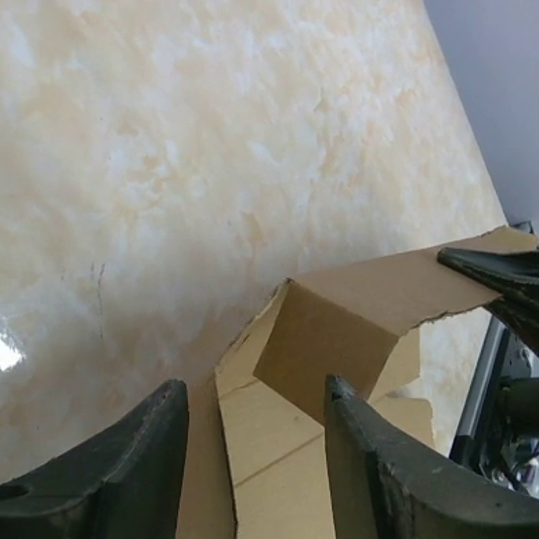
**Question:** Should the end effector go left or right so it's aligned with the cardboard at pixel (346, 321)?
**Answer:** For the cardboard at pixel (346, 321), it's right.

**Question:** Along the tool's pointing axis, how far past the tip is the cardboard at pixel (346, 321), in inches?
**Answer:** I'd say 1.4 inches.

